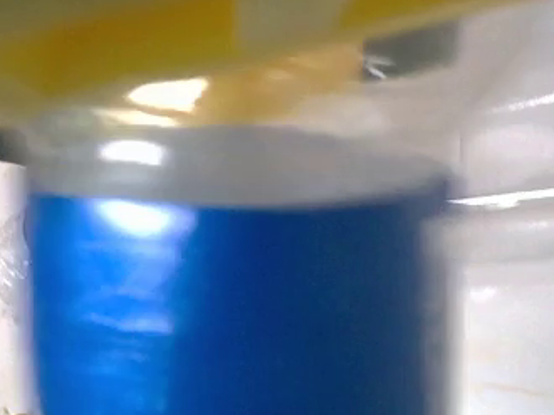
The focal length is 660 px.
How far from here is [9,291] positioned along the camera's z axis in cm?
42.5

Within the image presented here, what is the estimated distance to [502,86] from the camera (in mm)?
259

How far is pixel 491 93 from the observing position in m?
0.261

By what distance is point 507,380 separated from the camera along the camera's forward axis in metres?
0.211

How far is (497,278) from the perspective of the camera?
228 mm

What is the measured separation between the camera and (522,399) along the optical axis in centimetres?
20.6
